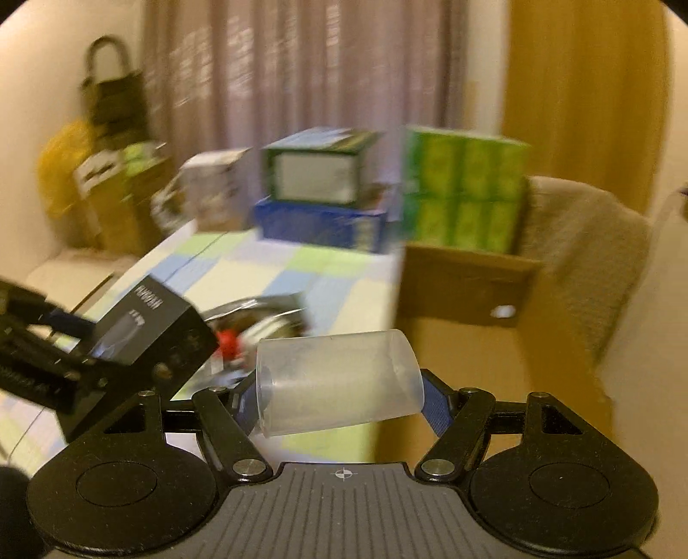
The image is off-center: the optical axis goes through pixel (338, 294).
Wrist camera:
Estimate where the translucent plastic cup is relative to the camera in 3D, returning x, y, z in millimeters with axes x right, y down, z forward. (-10, 32, 118)
